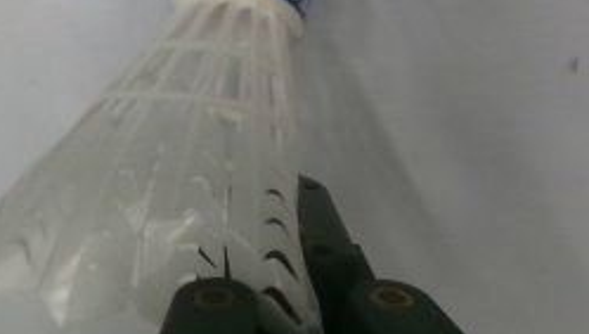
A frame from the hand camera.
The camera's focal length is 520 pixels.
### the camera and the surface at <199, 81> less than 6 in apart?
Yes.

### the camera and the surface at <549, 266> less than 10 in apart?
Yes.

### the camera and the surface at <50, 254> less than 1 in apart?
No.

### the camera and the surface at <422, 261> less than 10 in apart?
Yes.

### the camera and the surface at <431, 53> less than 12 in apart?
Yes.

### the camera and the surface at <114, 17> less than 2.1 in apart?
No.

